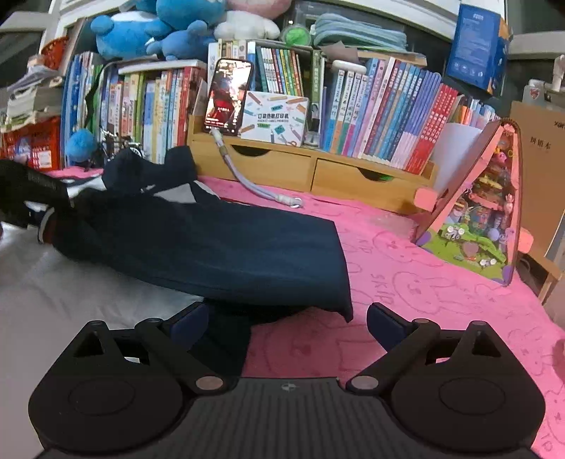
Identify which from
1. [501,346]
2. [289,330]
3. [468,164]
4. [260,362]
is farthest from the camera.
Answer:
[468,164]

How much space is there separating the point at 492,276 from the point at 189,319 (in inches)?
16.11

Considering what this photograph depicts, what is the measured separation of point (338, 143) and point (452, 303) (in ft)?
1.116

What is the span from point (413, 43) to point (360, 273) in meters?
0.617

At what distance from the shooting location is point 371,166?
460mm

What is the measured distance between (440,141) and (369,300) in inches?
15.34

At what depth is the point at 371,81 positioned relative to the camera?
0.406 meters

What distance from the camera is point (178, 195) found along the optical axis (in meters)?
0.342

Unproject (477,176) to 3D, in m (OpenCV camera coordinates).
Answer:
(0.256, -0.092, 0.286)

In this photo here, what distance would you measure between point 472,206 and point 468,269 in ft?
0.309

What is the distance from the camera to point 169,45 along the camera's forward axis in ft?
1.268

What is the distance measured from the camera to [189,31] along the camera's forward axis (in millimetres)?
372

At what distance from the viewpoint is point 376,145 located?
1.563 ft

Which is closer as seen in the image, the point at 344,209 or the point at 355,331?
the point at 355,331

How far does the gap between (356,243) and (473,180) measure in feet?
0.637

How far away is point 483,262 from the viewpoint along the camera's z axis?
31.9 centimetres

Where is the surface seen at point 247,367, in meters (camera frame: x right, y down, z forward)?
(-0.027, 0.082, 0.163)

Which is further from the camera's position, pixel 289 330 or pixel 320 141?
pixel 320 141

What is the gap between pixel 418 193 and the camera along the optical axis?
1.236ft

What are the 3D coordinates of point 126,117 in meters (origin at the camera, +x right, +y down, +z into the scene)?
(-0.356, -0.278, 0.456)

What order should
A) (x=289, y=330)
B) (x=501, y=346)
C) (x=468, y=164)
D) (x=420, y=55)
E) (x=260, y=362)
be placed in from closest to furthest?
(x=501, y=346)
(x=260, y=362)
(x=289, y=330)
(x=468, y=164)
(x=420, y=55)

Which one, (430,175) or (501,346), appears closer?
(501,346)

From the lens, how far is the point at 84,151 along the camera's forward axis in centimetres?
41.4
